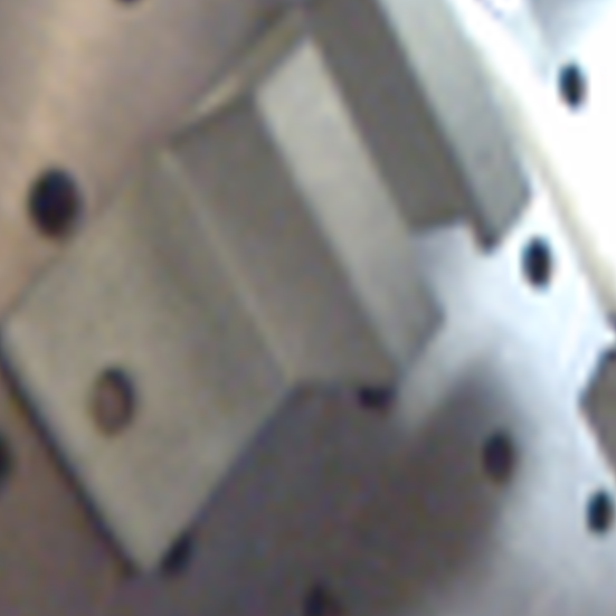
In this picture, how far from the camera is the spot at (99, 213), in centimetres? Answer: 11.9 cm
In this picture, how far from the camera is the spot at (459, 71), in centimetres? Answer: 11.4 cm
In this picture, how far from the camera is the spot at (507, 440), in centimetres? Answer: 15.3 cm
